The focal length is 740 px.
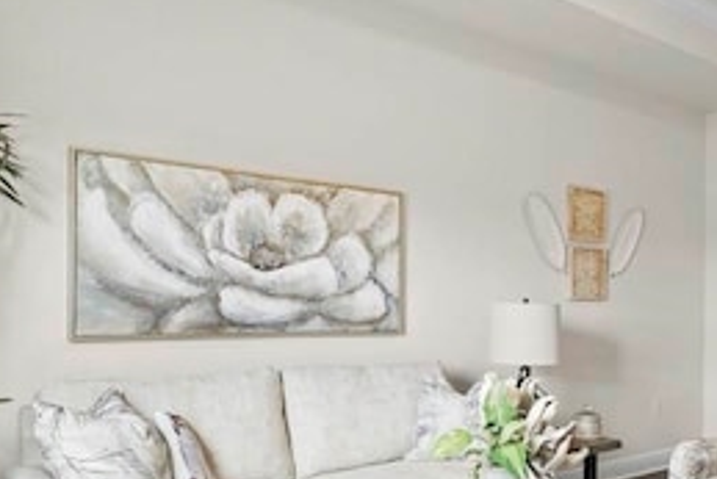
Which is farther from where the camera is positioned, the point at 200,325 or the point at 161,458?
the point at 200,325

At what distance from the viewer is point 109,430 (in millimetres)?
2508

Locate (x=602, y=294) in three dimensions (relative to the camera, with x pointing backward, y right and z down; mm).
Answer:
(-4729, 1632, 373)

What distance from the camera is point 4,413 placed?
2.87m

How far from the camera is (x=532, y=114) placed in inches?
177

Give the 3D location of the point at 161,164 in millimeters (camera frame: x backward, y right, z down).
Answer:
(-3240, -774, -288)

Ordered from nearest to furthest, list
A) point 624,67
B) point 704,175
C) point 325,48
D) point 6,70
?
point 6,70 < point 325,48 < point 624,67 < point 704,175

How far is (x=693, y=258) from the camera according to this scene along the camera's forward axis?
5.29m

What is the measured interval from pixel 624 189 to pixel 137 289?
3279mm

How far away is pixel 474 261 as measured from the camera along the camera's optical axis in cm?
417

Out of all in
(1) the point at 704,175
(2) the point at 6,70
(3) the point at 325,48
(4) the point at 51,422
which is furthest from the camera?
(1) the point at 704,175

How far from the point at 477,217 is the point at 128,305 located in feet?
6.44

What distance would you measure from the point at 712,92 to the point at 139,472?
429cm

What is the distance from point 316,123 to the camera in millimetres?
3682

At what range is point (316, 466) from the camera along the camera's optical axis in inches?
120

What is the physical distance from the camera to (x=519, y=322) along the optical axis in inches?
145

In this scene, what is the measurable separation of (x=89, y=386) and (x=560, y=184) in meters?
2.99

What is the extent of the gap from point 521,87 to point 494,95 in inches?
9.3

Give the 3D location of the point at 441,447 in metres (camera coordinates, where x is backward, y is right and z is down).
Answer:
(-1.80, 0.21, 0.52)

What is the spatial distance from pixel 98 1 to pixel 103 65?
0.80ft

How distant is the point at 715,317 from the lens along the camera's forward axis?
522 cm

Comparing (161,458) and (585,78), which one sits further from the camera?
(585,78)

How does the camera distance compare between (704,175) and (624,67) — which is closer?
(624,67)
